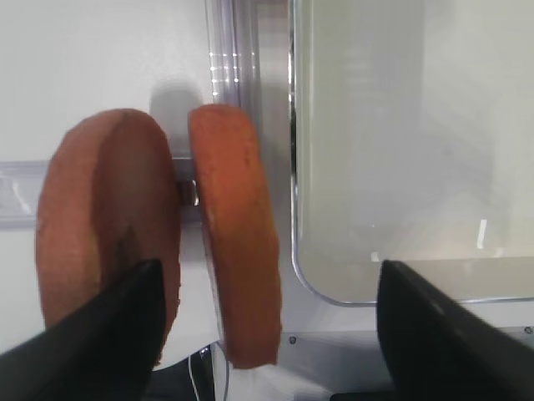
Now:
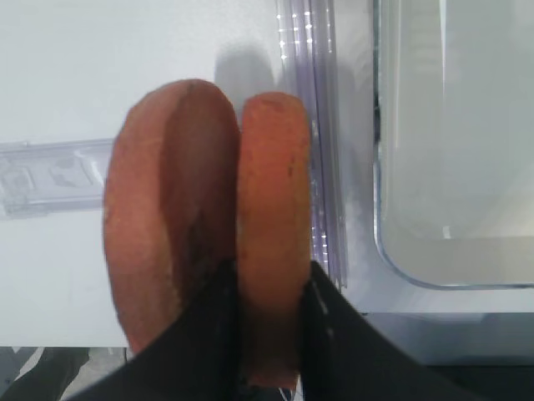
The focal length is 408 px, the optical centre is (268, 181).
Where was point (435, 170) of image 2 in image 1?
[344, 199]
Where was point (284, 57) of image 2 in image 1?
[215, 93]
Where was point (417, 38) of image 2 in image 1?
[328, 86]
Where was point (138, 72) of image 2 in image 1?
[74, 98]
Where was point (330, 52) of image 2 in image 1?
[256, 91]
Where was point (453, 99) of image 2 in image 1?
[358, 139]
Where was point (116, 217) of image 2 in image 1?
[49, 229]
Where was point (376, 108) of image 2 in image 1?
[293, 142]
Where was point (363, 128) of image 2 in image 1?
[283, 160]
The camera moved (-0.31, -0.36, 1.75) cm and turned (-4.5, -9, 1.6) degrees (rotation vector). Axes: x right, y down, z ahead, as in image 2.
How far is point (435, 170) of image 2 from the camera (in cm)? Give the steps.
In image 1: (344, 199)
Lens distortion: small
Without the rotation = (344, 199) rotated by (4.5, 9, -1.6) degrees = (413, 164)
Shift in x = 413 - 435 = -22 px
Pixels from centre = 413 - 268 = 145 px
Depth = (focal length · move right - pixels from centre · move ahead) / shift = (408 · (-0.31) - 145 · 1.75) / (-22) = (-126.48 - 253.75) / (-22) = -380.23 / (-22) = 17.3 cm
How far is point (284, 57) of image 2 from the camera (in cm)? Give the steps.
In image 1: (215, 93)
Lens distortion: small
Without the rotation = (215, 93) rotated by (4.5, 9, -1.6) degrees = (276, 60)
Shift in x = 276 - 284 = -8 px, too small to triangulate
Estimated depth ≈ 16.9 cm
